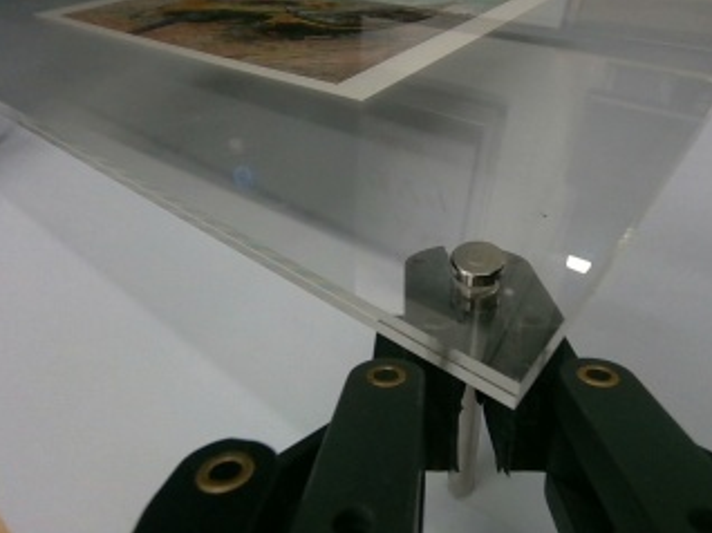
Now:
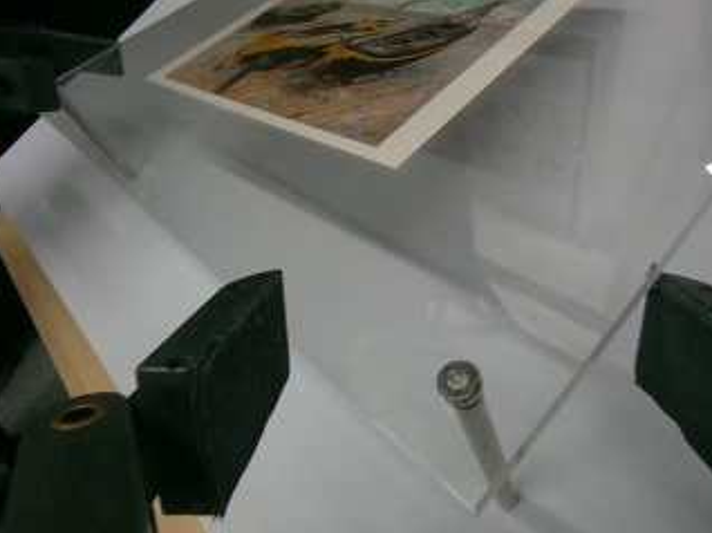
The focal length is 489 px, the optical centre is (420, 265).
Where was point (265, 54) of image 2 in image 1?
[195, 12]
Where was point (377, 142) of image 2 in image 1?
[337, 80]
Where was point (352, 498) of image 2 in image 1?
hidden
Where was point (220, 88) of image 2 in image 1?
[138, 30]
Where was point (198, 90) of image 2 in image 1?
[107, 30]
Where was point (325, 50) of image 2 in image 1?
[268, 15]
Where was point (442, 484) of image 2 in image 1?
hidden
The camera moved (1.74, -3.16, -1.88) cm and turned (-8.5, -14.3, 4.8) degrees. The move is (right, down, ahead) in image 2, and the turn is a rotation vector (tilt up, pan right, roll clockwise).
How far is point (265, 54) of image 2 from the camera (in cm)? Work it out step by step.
In image 1: (195, 12)
Lens distortion: small
Without the rotation = (195, 12) rotated by (8.5, 14.3, -4.8) degrees = (295, -45)
Shift in y = -45 − 54 = -99 px
Pixels from centre = -45 − 265 = -310 px
Depth = (focal length × move down − pixels from centre × move ahead) ÷ shift = (489 × (-3.16) − (-310) × (-1.88)) ÷ (-99) = (-1545.24 − 582.8) ÷ (-99) = -2128.04 ÷ (-99) = 21.5 cm
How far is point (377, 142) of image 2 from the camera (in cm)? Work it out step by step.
In image 1: (337, 80)
Lens distortion: small
Without the rotation = (337, 80) rotated by (8.5, 14.3, -4.8) degrees = (439, -2)
Shift in y = -2 − 142 = -144 px
Pixels from centre = -2 − 265 = -267 px
Depth = (focal length × move down − pixels from centre × move ahead) ÷ shift = (489 × (-3.16) − (-267) × (-1.88)) ÷ (-144) = (-1545.24 − 501.96) ÷ (-144) = -2047.2 ÷ (-144) = 14.2 cm
